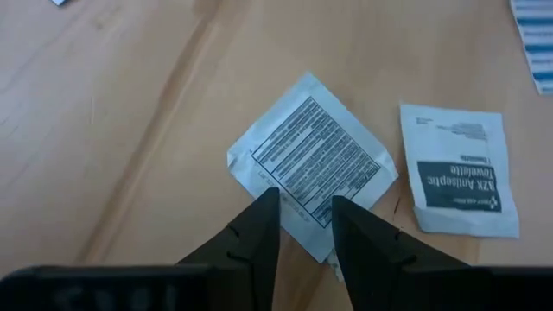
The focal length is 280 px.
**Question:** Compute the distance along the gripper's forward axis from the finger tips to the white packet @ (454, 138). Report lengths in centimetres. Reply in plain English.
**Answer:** Around 2.2 centimeters forward.

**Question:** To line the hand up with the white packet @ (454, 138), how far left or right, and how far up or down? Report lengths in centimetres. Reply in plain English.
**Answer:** 6.7 centimeters right and 2.1 centimeters up should do it.

